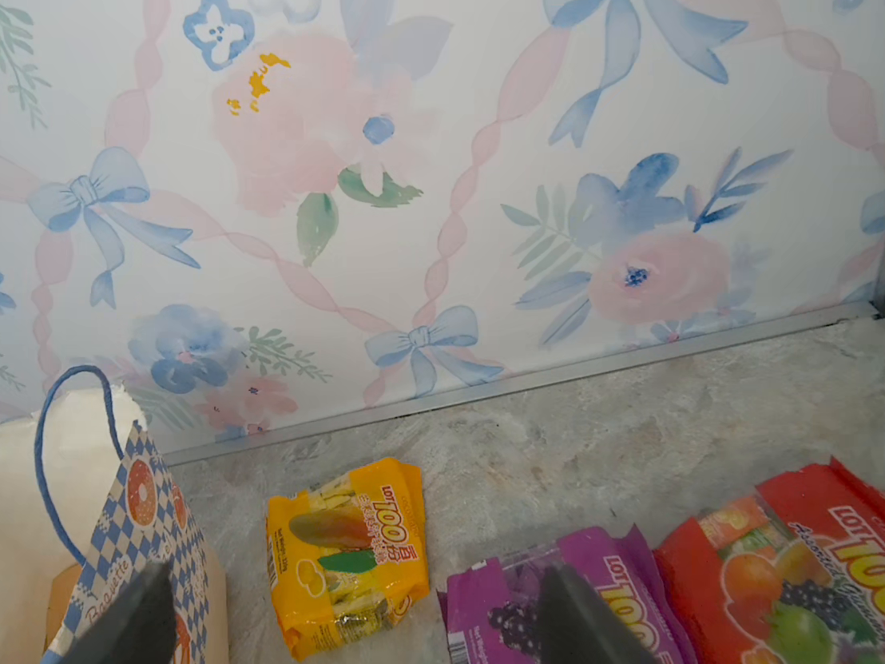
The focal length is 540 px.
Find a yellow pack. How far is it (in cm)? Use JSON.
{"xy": [347, 534], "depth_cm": 53.8}
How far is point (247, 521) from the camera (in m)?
0.657
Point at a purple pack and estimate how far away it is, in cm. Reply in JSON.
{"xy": [490, 594], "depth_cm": 44.3}
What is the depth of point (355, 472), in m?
0.592
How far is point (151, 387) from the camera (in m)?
0.741
